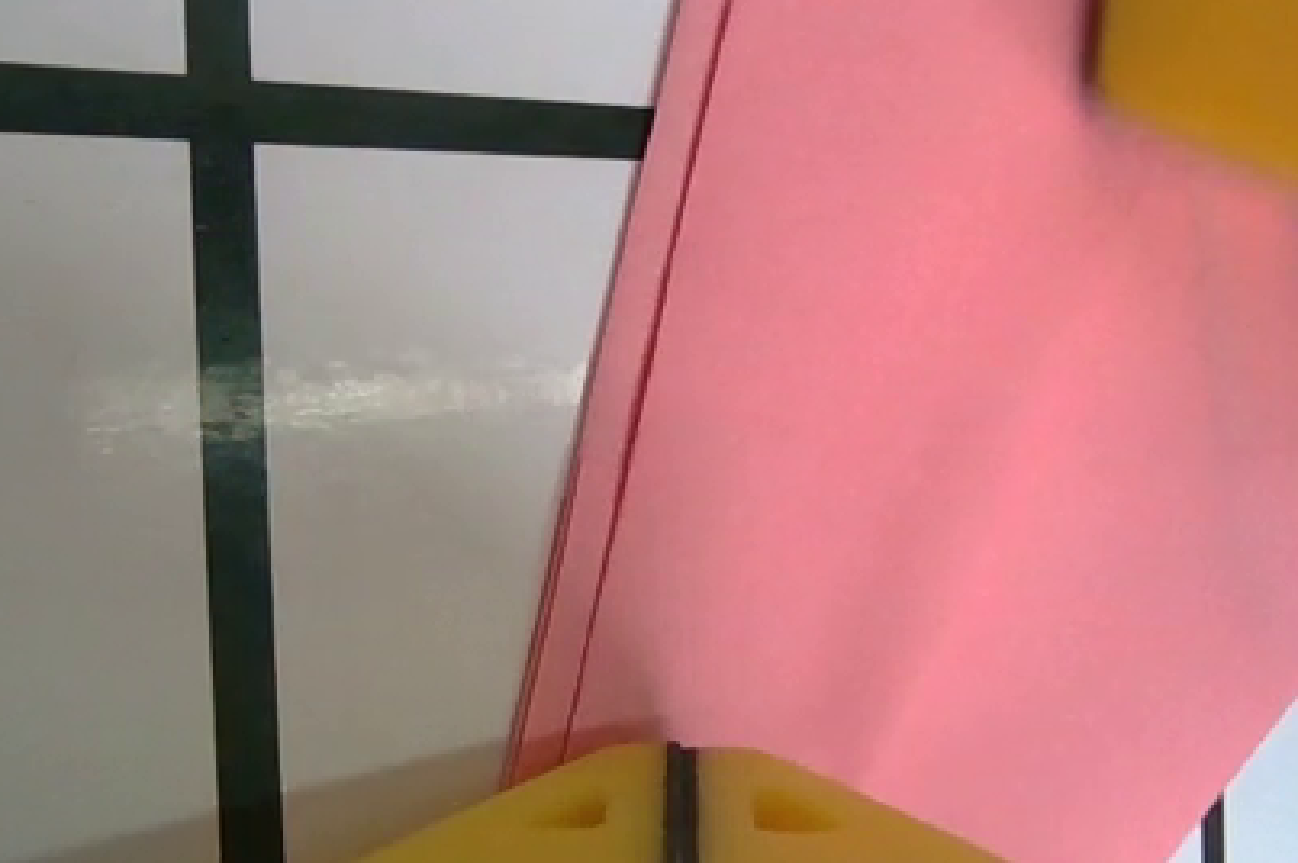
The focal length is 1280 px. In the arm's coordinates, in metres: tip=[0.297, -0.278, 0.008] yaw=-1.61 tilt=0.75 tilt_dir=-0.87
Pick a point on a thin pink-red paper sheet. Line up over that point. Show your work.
Thin pink-red paper sheet: pixel (958, 500)
Spot straight below the gripper: (658, 802)
Error right in the picture: about 0.031 m
Error up in the picture: about 0.020 m
Picture right, in the arm's axes = (cos(yaw), sin(yaw)) = (cos(-1.61), sin(-1.61)) = (-0.039, -0.999)
Picture up, in the arm's axes = (-sin(yaw), cos(yaw)) = (0.999, -0.039)
Move = error right * picture right + error up * picture up = 0.031 * (-0.039, -0.999) + 0.020 * (0.999, -0.039) = (0.019, -0.032) m
New position = tip + move = (0.297, -0.278) + (0.019, -0.032) = (0.316, -0.310) m
Length of the move = sqrt(0.019^2 + (-0.032)^2) = 0.037 m
Lined up before moving (within 0.02 m)? 0.037 >= 0.02, so no
